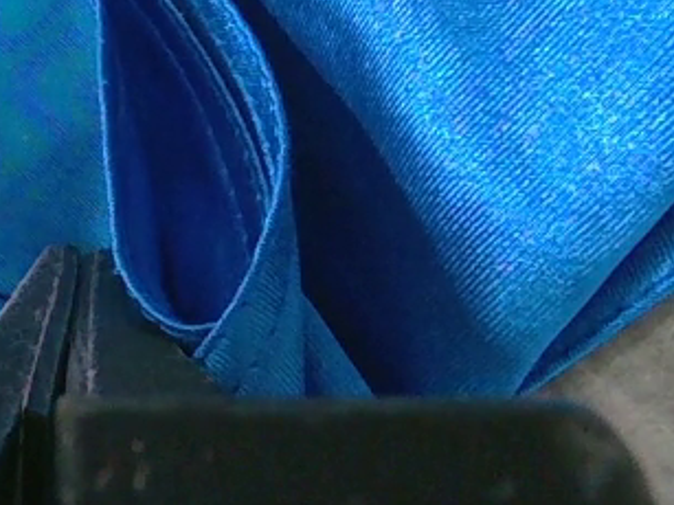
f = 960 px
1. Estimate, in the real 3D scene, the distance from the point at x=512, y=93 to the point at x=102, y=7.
6.3 cm
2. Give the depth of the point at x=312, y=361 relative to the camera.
12.7 cm
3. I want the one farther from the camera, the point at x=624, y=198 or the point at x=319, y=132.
the point at x=319, y=132
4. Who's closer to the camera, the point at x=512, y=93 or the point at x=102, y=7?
the point at x=512, y=93
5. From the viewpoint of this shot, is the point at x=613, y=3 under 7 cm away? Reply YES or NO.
NO
